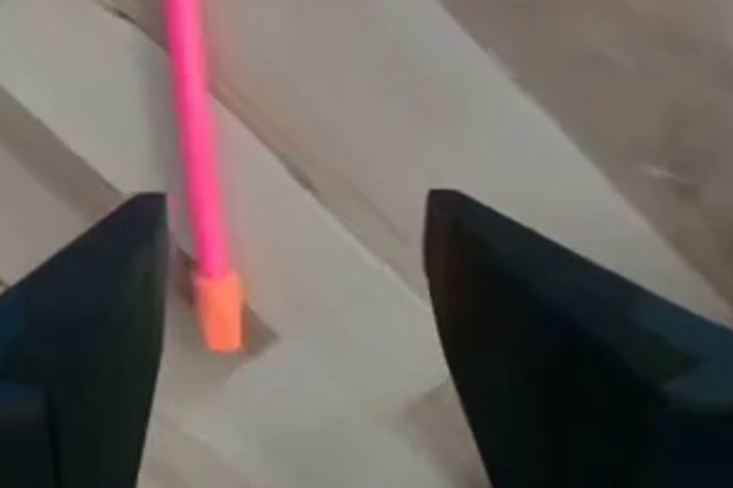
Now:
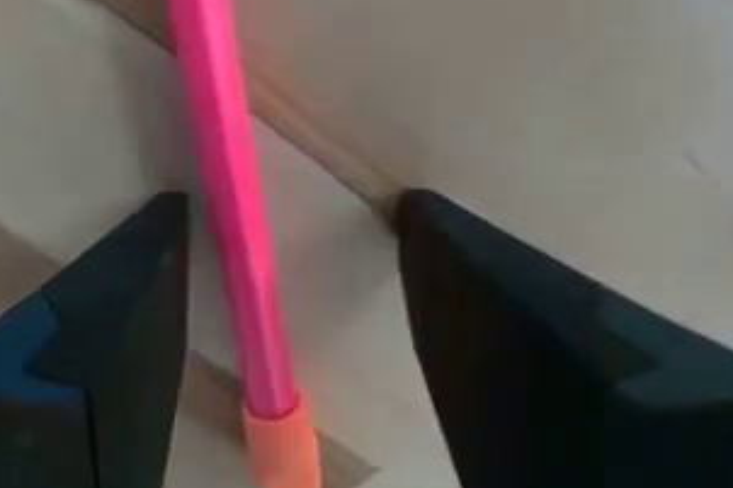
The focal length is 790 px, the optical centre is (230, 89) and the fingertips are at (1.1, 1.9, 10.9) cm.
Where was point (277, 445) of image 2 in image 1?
[213, 297]
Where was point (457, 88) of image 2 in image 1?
[333, 97]
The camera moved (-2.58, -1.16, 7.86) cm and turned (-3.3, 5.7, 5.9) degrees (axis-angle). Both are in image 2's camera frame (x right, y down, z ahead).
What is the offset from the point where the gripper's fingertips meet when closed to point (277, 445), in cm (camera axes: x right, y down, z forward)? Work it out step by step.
Match in image 1: (213, 297)
Lens distortion: small
With the camera's turn undone = (213, 297) rotated by (3.3, -5.7, -5.9) degrees = (154, 255)
Disparity in y = 255 - 445 = -190 px
Pixels from centre = 255 - 89 = 166 px
Depth = (focal length × move down - pixels from centre × move ahead) / disparity = (790 × (-1.16) - 166 × 7.86) / (-190) = (-916.4 - 1304.76) / (-190) = -2221.16 / (-190) = 11.7 cm
Right of the camera = (x - centre x) × depth / focal length = (277 - 230) × 11.7 / 790 = 0.7 cm
Down from the camera = (y - centre y) × depth / focal length = (445 - 89) × 11.7 / 790 = 5.3 cm
From the fingertips = (right, down, depth) - fingertips = (0.7, 5.3, 11.7) - (1.1, 1.9, 10.9) = (-0.4, 3.4, 0.8) cm
Between the fingers? no
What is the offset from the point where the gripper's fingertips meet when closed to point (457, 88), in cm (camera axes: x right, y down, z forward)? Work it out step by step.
Match in image 1: (333, 97)
Lens distortion: small
With the camera's turn undone = (333, 97) rotated by (3.3, -5.7, -5.9) degrees = (252, 45)
Disparity in x = 252 - 457 = -205 px
Pixels from centre = 252 - 230 = 22 px
Depth = (focal length × move right - pixels from centre × move ahead) / disparity = (790 × (-2.58) - 22 × 7.86) / (-205) = (-2038.2 - 172.92) / (-205) = -2211.12 / (-205) = 10.8 cm
Right of the camera = (x - centre x) × depth / focal length = (457 - 230) × 10.8 / 790 = 3.1 cm
Down from the camera = (y - centre y) × depth / focal length = (88 - 89) × 10.8 / 790 = 0.0 cm
From the fingertips = (right, down, depth) - fingertips = (3.1, 0.0, 10.8) - (1.1, 1.9, 10.9) = (2.0, -1.9, -0.1) cm
Between the fingers? maybe
